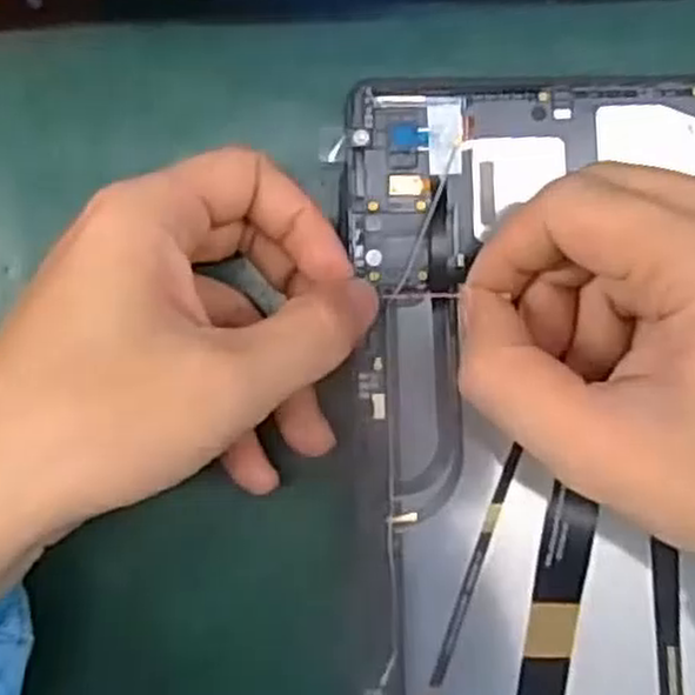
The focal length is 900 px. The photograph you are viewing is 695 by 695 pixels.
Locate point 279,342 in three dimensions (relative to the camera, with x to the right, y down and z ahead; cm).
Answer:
(-1.8, -0.2, 23.1)

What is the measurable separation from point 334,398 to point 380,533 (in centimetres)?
4.1

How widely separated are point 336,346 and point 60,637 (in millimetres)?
150

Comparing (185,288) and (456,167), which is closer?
(185,288)

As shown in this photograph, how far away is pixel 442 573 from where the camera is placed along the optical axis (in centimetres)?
28.1

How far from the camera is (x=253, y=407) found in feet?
0.757

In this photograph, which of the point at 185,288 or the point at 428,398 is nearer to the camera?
the point at 185,288

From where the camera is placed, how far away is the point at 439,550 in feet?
0.921

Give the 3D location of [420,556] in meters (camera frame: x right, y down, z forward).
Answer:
(0.021, 0.060, 0.280)

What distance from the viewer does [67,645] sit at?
0.315 m

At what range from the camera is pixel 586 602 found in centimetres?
28.1

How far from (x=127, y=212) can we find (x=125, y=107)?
77 millimetres

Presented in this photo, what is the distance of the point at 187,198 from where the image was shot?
0.807 feet

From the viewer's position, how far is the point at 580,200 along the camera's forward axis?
0.222 meters

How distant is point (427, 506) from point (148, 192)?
0.406 ft

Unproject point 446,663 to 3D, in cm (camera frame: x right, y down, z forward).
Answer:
(2.8, 9.0, 28.2)

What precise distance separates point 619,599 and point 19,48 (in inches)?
10.19

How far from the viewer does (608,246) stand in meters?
0.214

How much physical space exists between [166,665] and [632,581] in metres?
0.152

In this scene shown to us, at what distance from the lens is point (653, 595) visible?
0.915ft
